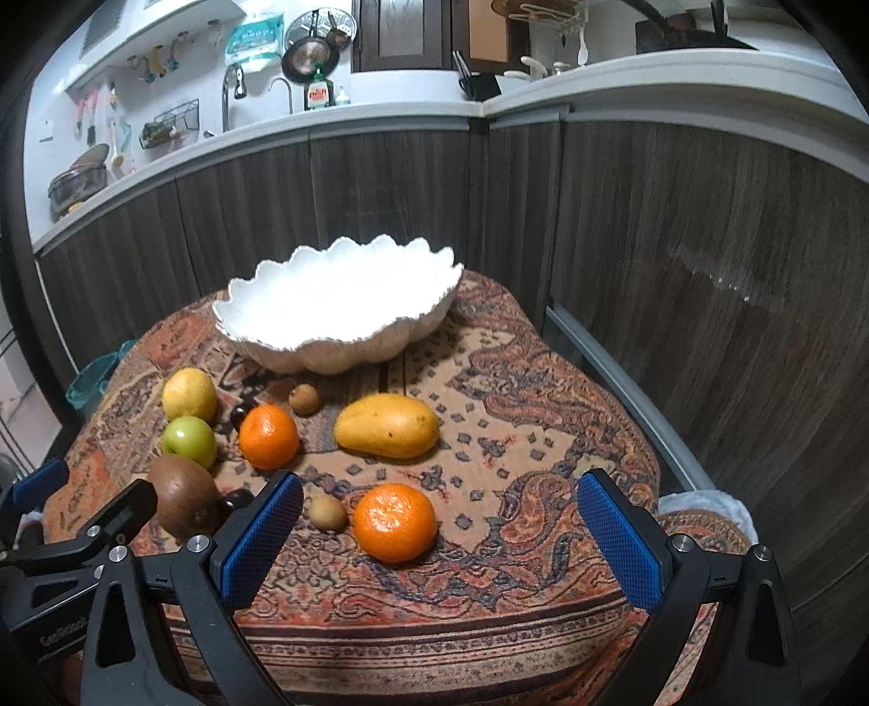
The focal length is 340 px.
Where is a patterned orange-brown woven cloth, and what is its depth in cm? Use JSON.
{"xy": [514, 611], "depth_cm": 14.1}
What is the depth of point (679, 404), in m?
0.289
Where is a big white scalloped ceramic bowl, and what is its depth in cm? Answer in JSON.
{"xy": [333, 310], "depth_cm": 40.9}
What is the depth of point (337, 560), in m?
0.167
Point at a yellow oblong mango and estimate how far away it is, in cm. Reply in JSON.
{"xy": [387, 425], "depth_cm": 21.6}
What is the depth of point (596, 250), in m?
0.398
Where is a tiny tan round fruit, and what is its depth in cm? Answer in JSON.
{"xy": [327, 513], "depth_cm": 17.6}
